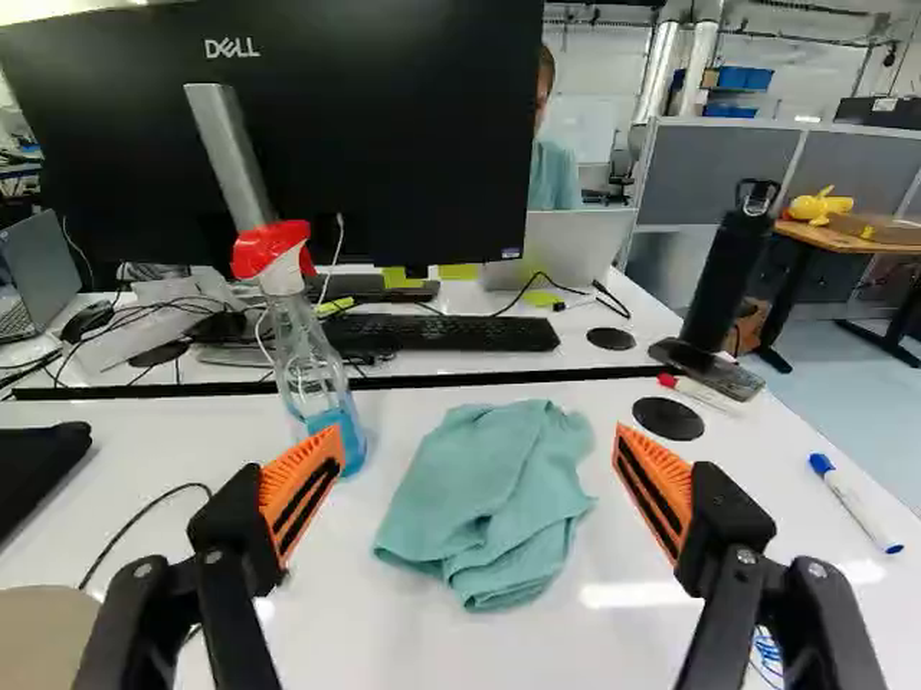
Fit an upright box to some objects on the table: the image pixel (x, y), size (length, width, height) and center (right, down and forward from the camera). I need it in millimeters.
teal cloth: [488, 505]; [243, 184, 32]; [40, 142, 364] mm

